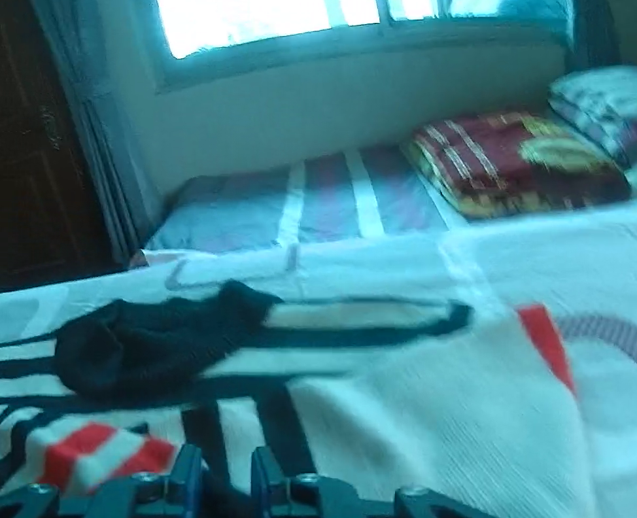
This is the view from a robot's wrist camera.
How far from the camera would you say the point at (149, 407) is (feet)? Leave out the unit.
0.8
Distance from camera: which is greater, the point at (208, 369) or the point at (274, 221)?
point at (274, 221)
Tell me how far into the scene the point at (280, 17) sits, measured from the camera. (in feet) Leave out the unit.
5.8
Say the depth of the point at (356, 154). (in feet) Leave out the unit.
5.8
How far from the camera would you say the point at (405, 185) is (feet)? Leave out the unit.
4.6
